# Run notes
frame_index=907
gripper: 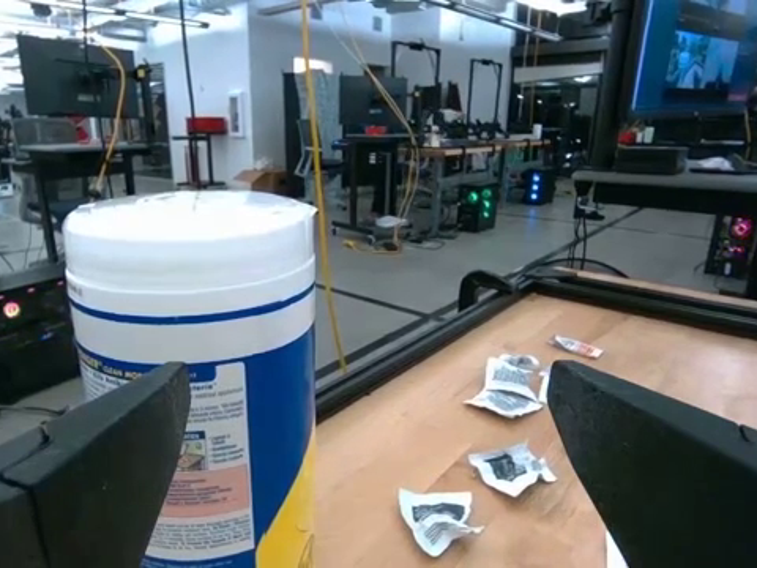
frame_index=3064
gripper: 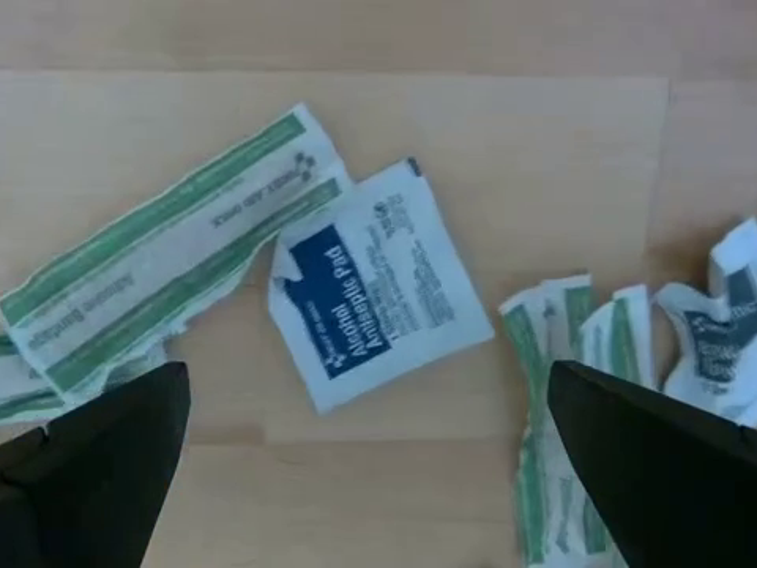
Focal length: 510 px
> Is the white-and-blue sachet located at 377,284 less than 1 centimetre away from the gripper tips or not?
No
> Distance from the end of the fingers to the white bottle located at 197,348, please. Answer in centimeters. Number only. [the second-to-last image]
9.2
